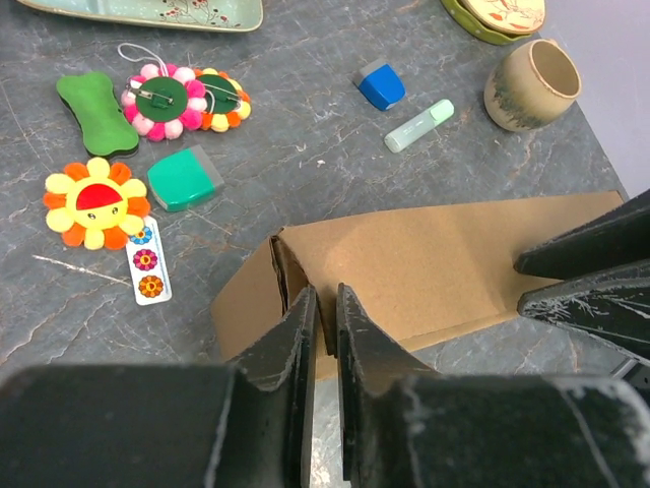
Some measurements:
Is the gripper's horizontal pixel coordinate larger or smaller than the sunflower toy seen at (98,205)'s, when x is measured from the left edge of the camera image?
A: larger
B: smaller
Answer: A
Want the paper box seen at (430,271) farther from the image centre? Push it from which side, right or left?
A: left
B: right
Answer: A
